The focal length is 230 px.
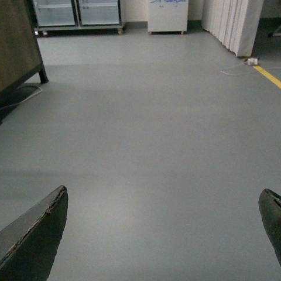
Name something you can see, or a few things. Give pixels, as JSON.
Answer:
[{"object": "plain grey floor", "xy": [150, 134]}]

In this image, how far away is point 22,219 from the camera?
0.076 metres

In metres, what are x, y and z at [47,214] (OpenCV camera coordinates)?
(-0.032, 0.025, 0.080)

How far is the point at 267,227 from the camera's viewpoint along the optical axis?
92mm

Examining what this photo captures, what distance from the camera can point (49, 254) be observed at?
84mm

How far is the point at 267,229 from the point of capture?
9.3 centimetres

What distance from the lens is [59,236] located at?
9.0 cm

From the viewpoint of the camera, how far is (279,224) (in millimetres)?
85

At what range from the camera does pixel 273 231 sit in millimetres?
88

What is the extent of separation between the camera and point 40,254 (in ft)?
0.254
